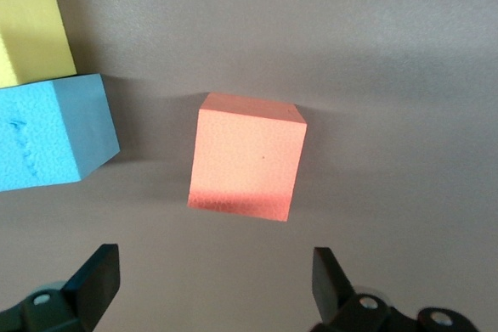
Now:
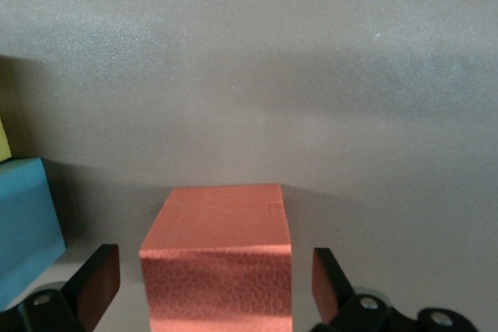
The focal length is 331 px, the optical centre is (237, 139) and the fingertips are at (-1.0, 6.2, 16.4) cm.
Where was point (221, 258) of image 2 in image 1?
[257, 125]
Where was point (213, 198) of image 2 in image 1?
[245, 100]
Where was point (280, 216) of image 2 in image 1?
[297, 114]
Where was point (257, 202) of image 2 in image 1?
[279, 107]
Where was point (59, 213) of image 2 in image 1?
[114, 120]
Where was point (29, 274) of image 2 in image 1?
[99, 161]
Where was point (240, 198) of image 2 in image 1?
[265, 103]
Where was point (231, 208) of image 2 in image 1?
[259, 106]
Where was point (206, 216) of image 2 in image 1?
[241, 105]
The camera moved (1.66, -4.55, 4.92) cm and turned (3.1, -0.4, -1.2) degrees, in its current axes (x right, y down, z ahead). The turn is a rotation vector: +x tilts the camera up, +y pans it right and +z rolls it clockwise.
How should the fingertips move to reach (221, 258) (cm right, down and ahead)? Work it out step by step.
In image 1: (257, 125)
Lens distortion: small
Corrected for the turn = (257, 125) rotated by (-3.1, 0.4, 1.2) degrees = (259, 143)
Shift in y = 143 - 258 = -115 px
Pixels from centre = 143 - 139 = 4 px
Depth = (focal length * move down - pixels from centre * move ahead) / shift = (331 * (-4.55) - 4 * 4.92) / (-115) = (-1506.05 - 19.68) / (-115) = -1525.73 / (-115) = 13.3 cm
Right of the camera = (x - centre x) * depth / focal length = (221 - 237) * 13.3 / 331 = -0.6 cm
Down from the camera = (y - centre y) * depth / focal length = (258 - 139) * 13.3 / 331 = 4.8 cm
Offset = (right, down, depth) - fingertips = (-0.6, 4.8, 13.3) - (-1.0, 6.2, 16.4) = (0.4, -1.4, -3.1) cm
Would closing now pinch that exact spot? maybe
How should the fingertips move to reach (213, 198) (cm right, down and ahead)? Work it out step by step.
In image 1: (245, 100)
Lens distortion: small
Corrected for the turn = (245, 100) rotated by (-3.1, 0.4, 1.2) degrees = (248, 118)
Shift in y = 118 - 198 = -80 px
Pixels from centre = 118 - 139 = -21 px
Depth = (focal length * move down - pixels from centre * move ahead) / shift = (331 * (-4.55) - (-21) * 4.92) / (-80) = (-1506.05 - (-103.32)) / (-80) = -1402.73 / (-80) = 17.5 cm
Right of the camera = (x - centre x) * depth / focal length = (213 - 237) * 17.5 / 331 = -1.3 cm
Down from the camera = (y - centre y) * depth / focal length = (198 - 139) * 17.5 / 331 = 3.1 cm
Offset = (right, down, depth) - fingertips = (-1.3, 3.1, 17.5) - (-1.0, 6.2, 16.4) = (-0.3, -3.1, 1.1) cm
Would closing now pinch that exact spot? no
